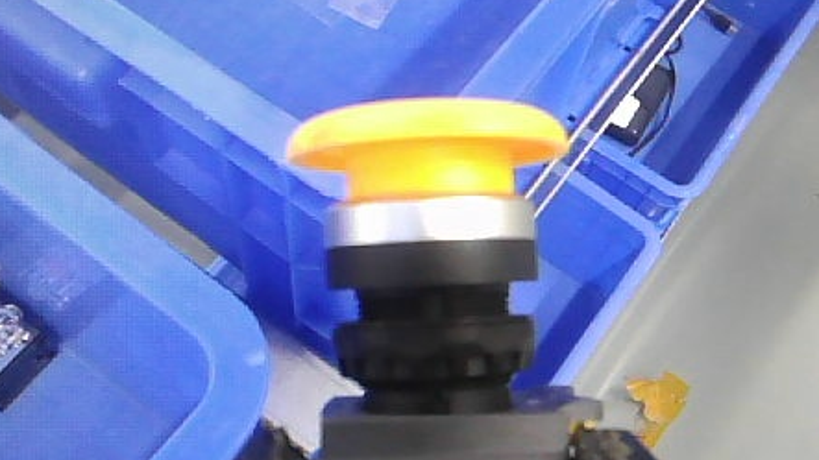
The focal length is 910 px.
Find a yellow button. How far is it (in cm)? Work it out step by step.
Pixel: (411, 148)
Edge pixels: (287, 153), (566, 142)
Size in the image = sqrt((566 - 287)**2 + (153 - 142)**2) = 279 px
True size ~ 3.8 cm
Depth = focal length * true size / size in the image = 910 * 3.8 / 279 = 12.4 cm
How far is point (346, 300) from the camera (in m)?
0.347
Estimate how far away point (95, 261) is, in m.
0.241
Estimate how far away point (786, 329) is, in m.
1.216
